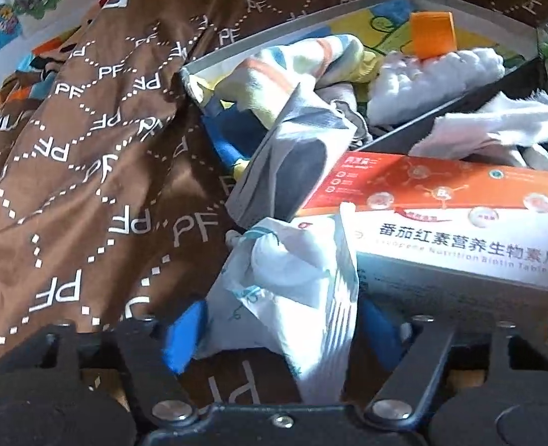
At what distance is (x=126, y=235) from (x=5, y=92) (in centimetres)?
79.3

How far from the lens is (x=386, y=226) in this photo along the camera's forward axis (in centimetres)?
16.0

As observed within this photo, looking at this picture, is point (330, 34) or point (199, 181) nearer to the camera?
point (199, 181)

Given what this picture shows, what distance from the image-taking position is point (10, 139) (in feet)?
1.57

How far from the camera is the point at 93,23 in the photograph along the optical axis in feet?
1.53

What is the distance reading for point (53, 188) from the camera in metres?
0.25

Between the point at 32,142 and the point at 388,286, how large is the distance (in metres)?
0.29

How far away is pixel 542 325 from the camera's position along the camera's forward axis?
11.8 centimetres

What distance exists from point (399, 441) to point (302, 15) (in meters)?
0.53

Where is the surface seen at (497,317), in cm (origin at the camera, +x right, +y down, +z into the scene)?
(9.0, 3.9, 12.9)

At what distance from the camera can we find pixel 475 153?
0.17 m

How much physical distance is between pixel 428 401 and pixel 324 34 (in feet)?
1.53

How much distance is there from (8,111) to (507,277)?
79.4cm

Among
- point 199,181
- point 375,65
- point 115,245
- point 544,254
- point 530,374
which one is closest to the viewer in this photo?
point 530,374

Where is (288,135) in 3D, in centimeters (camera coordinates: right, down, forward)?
(0.7, -4.3, 18.1)

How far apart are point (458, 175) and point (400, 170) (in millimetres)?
31

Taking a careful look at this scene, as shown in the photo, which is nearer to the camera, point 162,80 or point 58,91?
point 58,91

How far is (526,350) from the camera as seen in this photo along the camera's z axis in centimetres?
7.5

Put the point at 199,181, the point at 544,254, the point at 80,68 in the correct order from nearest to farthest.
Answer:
the point at 544,254 → the point at 199,181 → the point at 80,68

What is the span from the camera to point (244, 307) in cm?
13.6

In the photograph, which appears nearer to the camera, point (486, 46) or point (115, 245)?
point (115, 245)

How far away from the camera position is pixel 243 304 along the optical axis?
13.5 centimetres

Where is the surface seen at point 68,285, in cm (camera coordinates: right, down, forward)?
(-12.2, 3.8, 19.8)
